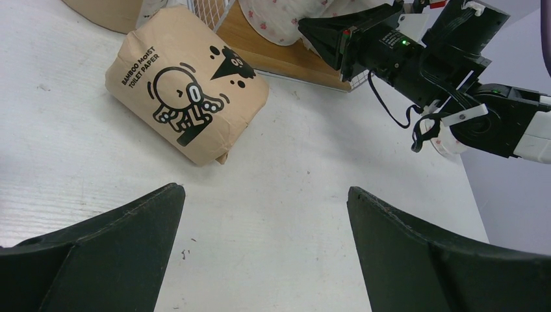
Prompt: Say the depth of the point at (377, 233).
Response: about 4.2 inches

Prompt: Say the depth of the point at (489, 222).
Response: about 27.7 inches

Prompt: Say the depth of the point at (65, 34).
Response: about 10.6 inches

Prompt: Say the depth of the point at (182, 69).
Response: about 8.7 inches

Prompt: Say the depth of the point at (287, 49).
Response: about 17.5 inches

